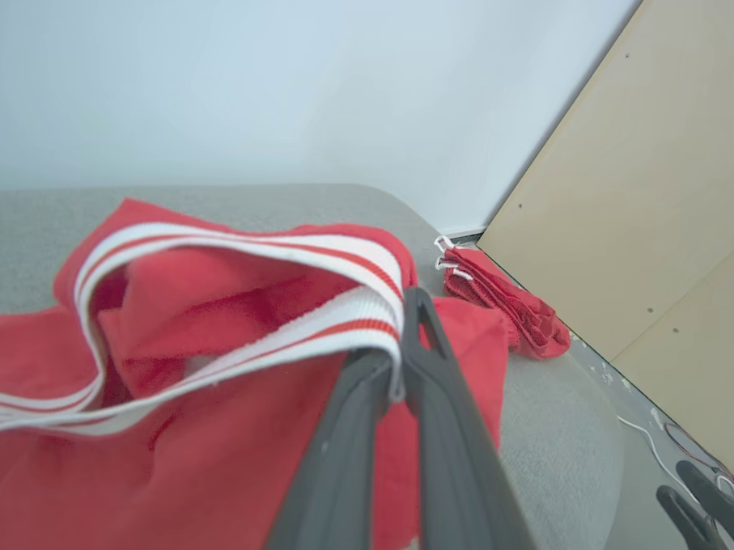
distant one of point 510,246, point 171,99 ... point 510,246
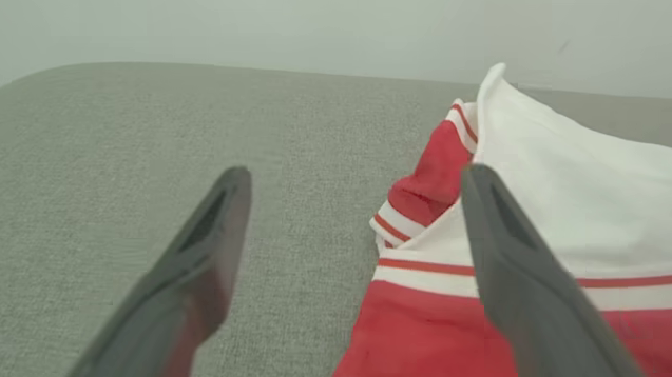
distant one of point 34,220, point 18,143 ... point 18,143
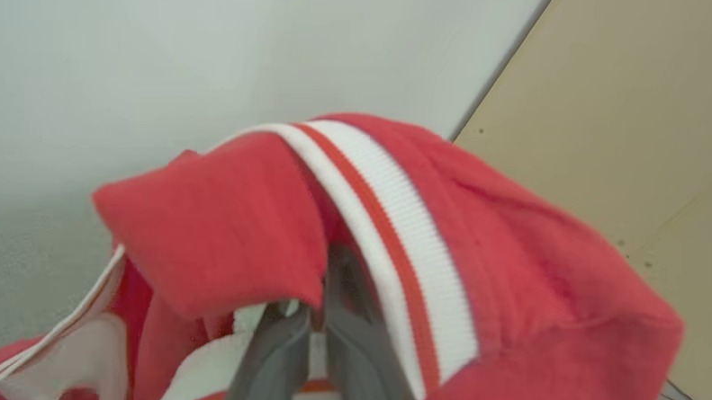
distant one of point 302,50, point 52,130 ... point 302,50
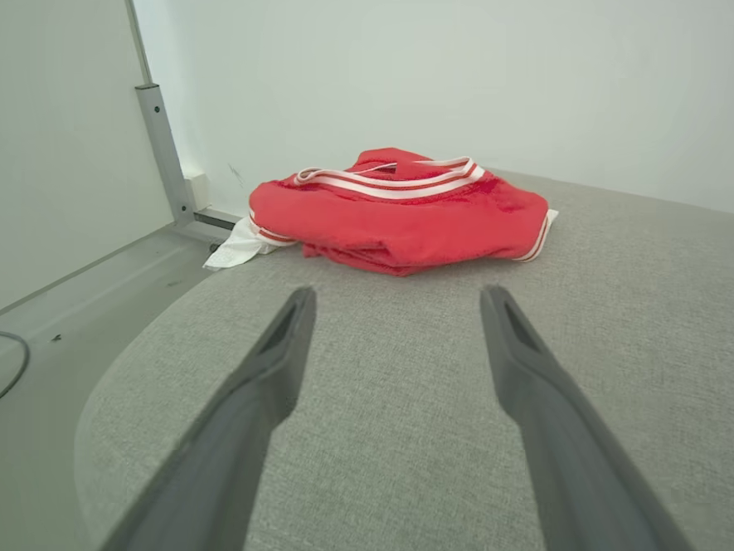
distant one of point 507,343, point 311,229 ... point 311,229
